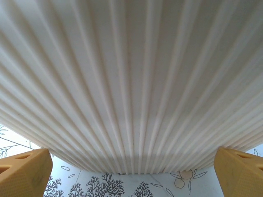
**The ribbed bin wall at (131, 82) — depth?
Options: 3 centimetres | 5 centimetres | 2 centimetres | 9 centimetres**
5 centimetres

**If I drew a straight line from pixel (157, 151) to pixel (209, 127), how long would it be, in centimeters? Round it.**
4 centimetres.

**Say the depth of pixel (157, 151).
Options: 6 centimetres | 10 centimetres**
10 centimetres

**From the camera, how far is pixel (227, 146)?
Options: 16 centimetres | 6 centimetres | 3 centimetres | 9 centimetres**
9 centimetres

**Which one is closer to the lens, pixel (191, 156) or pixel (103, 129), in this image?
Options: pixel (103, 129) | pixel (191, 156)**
pixel (103, 129)

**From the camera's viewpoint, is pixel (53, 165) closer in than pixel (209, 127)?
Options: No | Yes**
No

